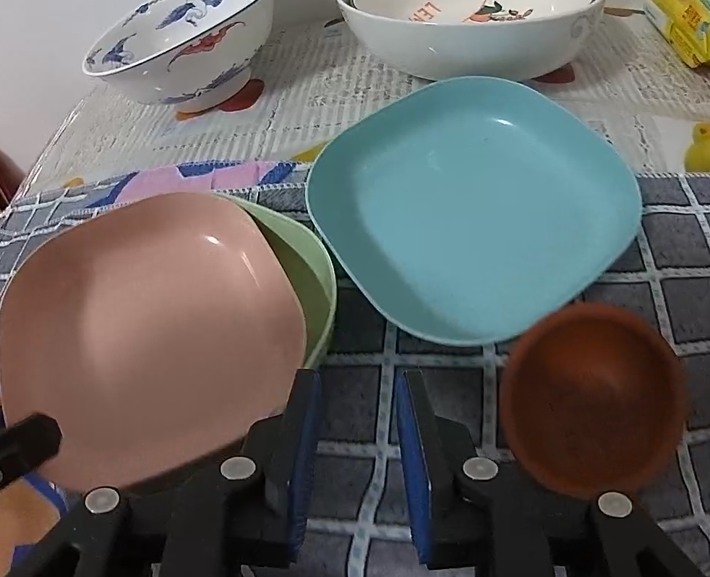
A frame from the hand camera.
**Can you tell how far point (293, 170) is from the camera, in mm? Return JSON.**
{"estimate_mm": 252}

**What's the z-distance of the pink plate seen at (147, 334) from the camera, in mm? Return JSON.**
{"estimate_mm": 195}

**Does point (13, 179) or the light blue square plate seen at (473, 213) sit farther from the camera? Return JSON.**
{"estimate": "point (13, 179)"}

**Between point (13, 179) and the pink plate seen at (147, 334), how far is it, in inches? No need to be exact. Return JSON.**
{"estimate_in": 27}

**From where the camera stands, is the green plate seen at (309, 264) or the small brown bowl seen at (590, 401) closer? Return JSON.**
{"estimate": "small brown bowl"}

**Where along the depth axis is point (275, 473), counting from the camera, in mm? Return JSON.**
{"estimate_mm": 77}

